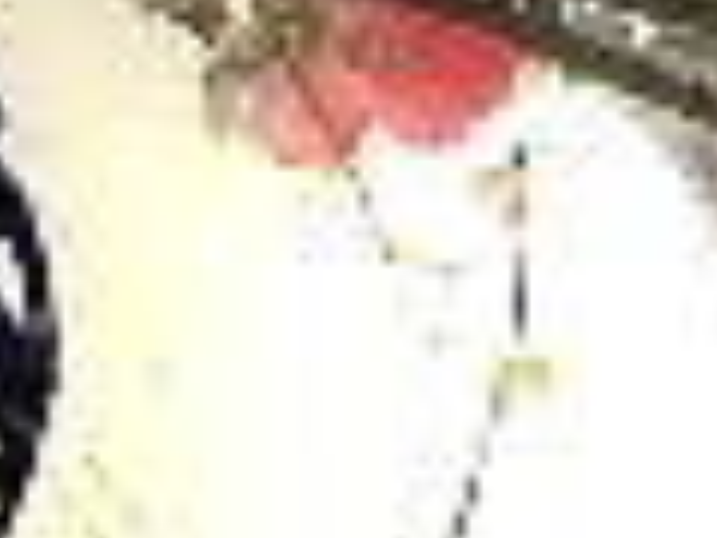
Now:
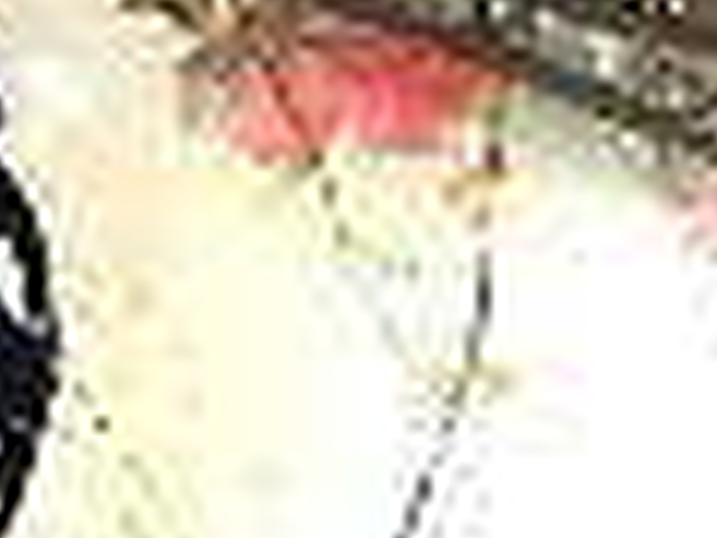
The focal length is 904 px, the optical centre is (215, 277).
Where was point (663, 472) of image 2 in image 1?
[581, 349]
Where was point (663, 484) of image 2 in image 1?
[581, 361]
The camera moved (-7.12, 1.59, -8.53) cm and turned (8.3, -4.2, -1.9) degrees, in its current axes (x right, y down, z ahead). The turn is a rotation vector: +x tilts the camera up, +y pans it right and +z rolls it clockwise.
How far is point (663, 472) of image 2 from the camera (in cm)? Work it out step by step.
Match in image 1: (581, 349)
Lens distortion: too large to triangulate
Estimated depth ≈ 170.8 cm
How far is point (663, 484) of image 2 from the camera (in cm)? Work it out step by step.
Match in image 1: (581, 361)
Lens distortion: too large to triangulate
Estimated depth ≈ 169.2 cm
